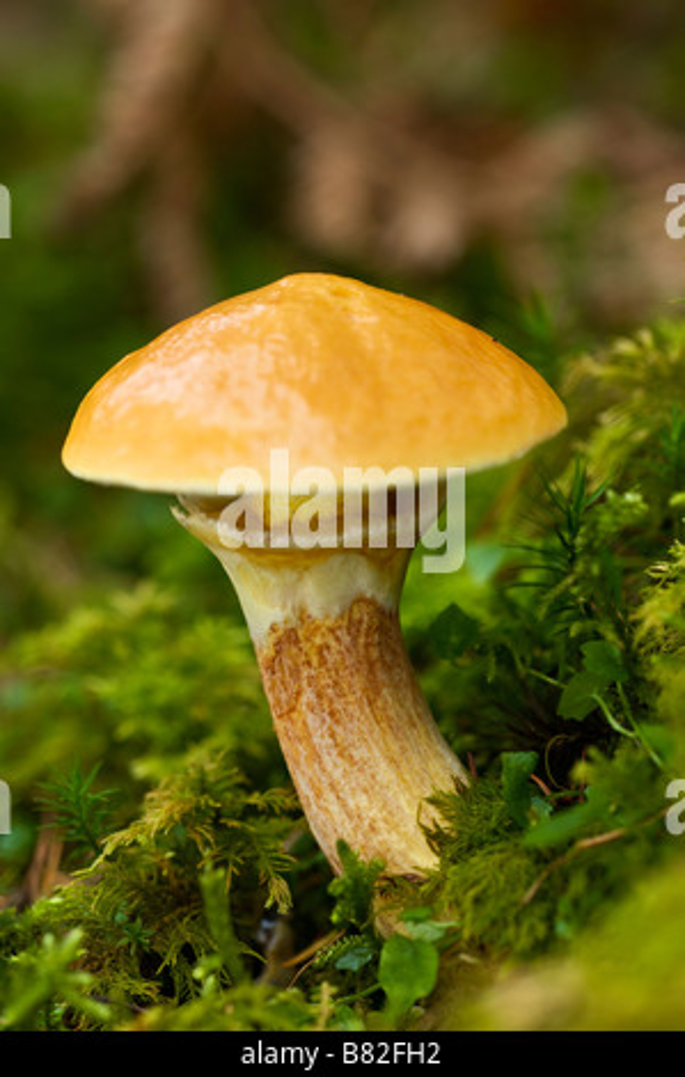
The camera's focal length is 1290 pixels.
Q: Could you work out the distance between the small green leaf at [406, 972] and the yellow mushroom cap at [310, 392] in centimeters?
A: Close to 7.8 centimeters.
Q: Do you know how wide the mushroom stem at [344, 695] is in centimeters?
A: Best guess: 2.2 centimeters.
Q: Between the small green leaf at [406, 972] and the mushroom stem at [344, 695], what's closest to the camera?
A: The small green leaf, by the look of it.
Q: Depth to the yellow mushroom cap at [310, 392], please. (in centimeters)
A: Depth: 16.6 centimeters.
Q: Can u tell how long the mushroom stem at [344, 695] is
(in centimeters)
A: I'd guess 6.6 centimeters.
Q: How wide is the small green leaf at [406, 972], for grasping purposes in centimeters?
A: roughly 0.8 centimeters
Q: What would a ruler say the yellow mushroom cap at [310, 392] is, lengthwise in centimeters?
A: I'd put the yellow mushroom cap at [310, 392] at 6.1 centimeters.
